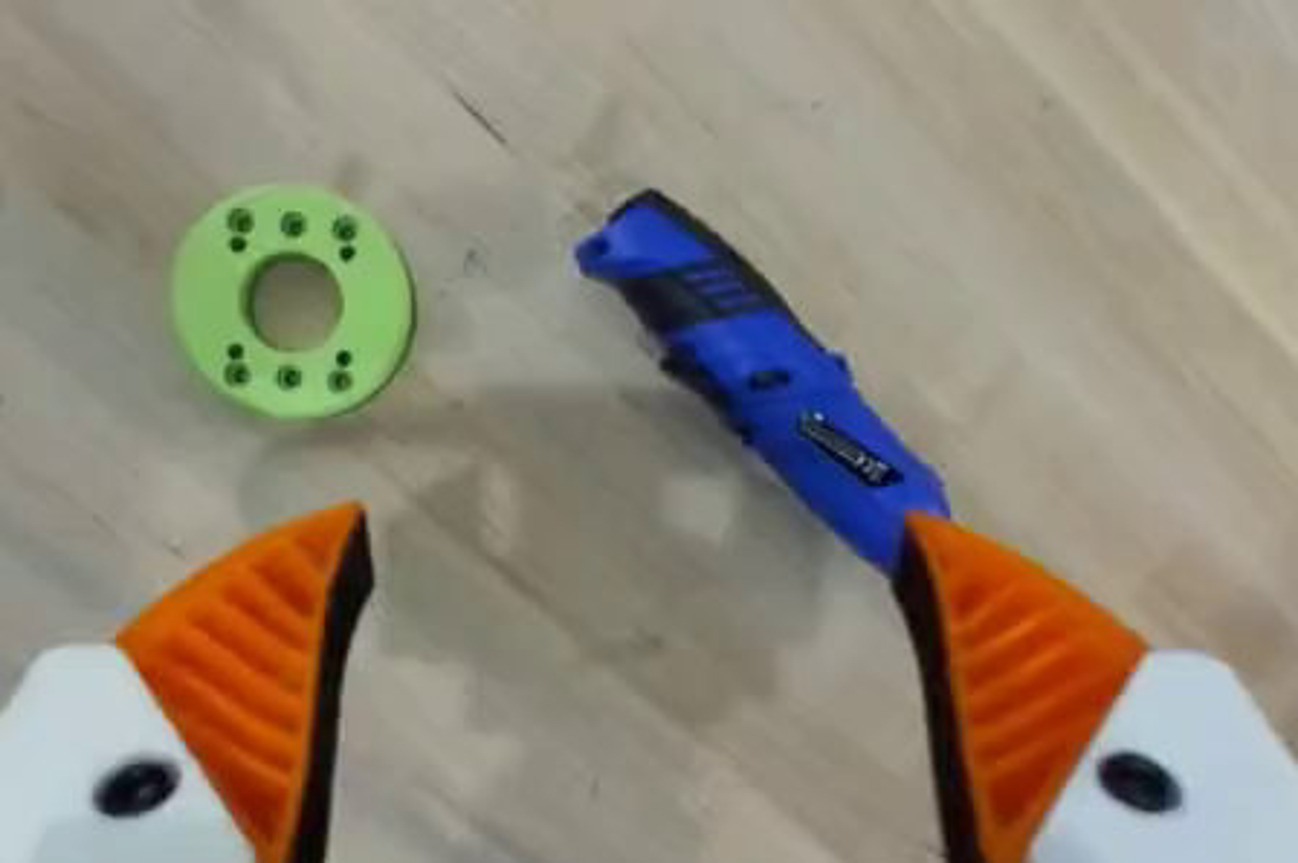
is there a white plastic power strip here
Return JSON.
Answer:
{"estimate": false}
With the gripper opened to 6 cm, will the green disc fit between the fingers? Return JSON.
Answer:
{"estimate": false}
